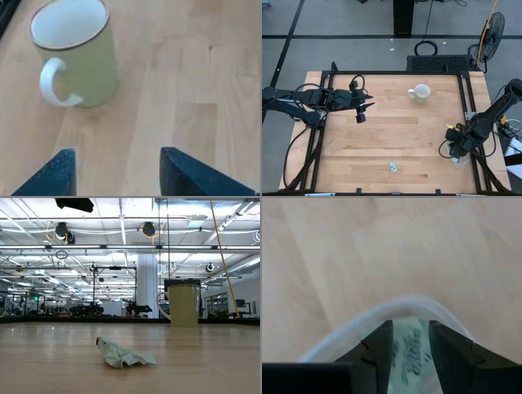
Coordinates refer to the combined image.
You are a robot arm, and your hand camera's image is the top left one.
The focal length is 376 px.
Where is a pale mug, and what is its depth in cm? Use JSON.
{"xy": [77, 44], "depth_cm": 39.7}
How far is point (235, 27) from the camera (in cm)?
51.5
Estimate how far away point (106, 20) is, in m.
0.410
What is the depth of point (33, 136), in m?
0.484
